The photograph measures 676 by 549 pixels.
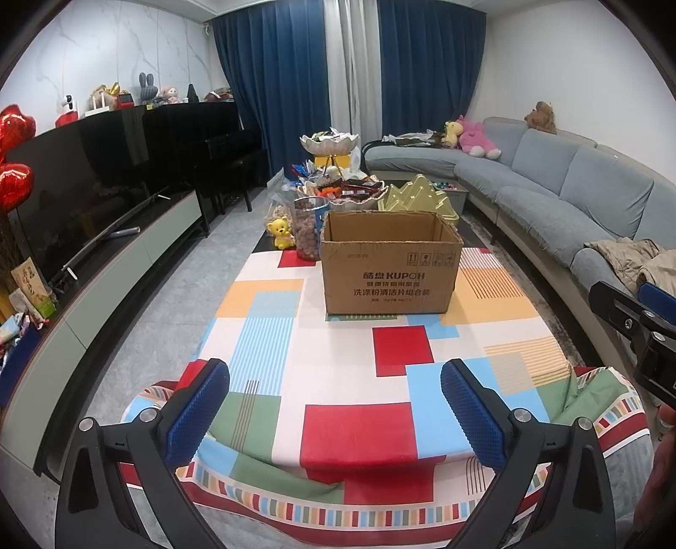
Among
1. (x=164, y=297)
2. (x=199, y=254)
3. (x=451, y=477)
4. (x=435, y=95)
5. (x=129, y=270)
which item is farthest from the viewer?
(x=435, y=95)

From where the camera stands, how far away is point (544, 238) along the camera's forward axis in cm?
86.9

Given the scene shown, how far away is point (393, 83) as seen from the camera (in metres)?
2.113

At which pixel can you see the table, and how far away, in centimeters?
(359, 426), 31.7 centimeters

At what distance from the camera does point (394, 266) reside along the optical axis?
0.414 meters

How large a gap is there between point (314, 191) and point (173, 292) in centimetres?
108.8

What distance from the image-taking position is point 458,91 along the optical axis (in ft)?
6.723

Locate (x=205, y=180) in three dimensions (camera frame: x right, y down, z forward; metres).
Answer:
(-1.042, -0.857, 1.775)

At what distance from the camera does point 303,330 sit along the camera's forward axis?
47.0cm

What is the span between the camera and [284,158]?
8.545 feet

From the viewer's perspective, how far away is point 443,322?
0.458m

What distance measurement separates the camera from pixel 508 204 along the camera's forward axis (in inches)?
44.90

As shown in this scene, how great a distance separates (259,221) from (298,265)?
1503 mm

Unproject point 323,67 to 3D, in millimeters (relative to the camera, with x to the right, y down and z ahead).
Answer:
(-126, -2292, 1994)

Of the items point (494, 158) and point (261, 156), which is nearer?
point (494, 158)

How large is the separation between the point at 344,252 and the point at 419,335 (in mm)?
197

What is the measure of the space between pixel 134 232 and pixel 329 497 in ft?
4.794

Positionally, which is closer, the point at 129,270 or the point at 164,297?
the point at 129,270

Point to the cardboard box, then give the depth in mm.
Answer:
(391, 264), 413 mm
